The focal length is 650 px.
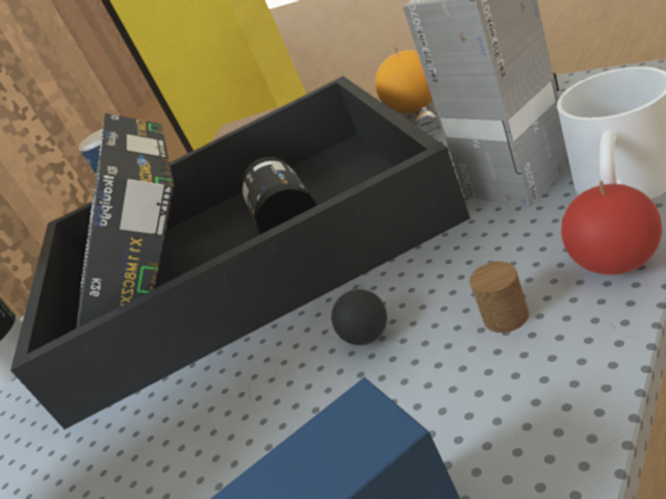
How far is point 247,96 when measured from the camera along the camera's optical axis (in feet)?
6.70

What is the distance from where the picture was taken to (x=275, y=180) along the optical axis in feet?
2.13

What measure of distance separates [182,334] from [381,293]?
0.17m

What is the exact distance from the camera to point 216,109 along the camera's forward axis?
84.67 inches

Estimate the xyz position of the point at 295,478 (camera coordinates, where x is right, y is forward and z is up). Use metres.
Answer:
(-0.018, 0.299, -0.106)

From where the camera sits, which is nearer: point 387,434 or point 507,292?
point 387,434

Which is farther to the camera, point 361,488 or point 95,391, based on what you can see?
point 95,391

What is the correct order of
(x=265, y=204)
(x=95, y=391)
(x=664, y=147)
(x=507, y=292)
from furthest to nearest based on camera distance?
(x=265, y=204) > (x=95, y=391) > (x=664, y=147) > (x=507, y=292)

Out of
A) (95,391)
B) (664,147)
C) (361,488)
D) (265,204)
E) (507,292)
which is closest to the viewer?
(361,488)

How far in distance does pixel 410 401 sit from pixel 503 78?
0.845 feet

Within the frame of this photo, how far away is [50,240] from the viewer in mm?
727

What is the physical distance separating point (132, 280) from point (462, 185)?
310 mm

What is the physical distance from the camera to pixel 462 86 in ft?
1.74

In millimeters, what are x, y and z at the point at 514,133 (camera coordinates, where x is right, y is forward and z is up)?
(147, 527, 94)

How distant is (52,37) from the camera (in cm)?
112.0

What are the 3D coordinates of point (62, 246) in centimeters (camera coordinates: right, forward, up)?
(-31.1, 74.9, 0.3)

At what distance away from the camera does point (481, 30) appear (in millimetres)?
481

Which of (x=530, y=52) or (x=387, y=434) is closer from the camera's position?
(x=387, y=434)

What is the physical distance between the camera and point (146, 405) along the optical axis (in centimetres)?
54.3

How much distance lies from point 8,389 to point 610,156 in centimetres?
59.3

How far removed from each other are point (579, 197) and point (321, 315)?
22.7 cm

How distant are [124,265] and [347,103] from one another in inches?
14.34

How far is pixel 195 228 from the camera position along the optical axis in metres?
0.78
